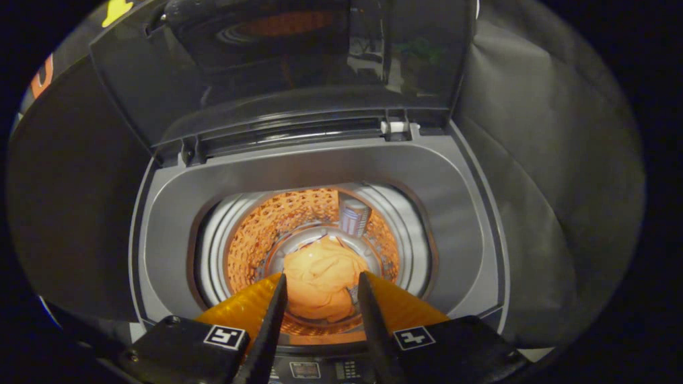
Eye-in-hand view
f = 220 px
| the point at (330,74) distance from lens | 158 mm |
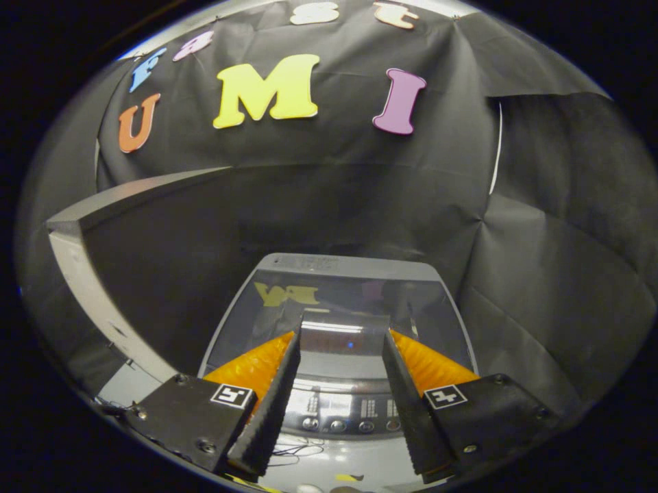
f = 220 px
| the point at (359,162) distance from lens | 443 mm |
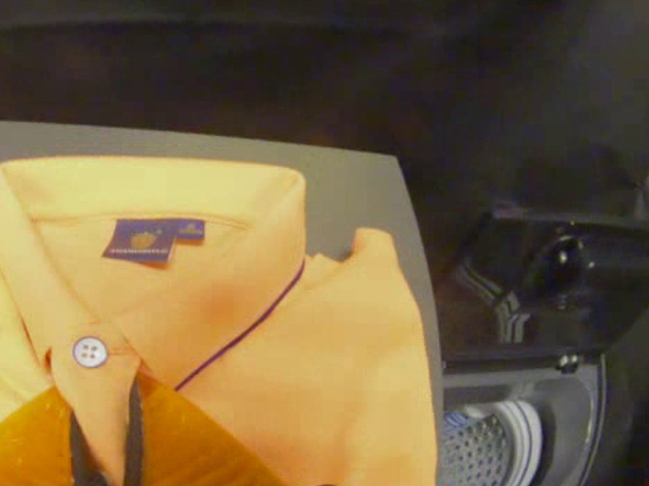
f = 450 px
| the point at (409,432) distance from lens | 167 mm |
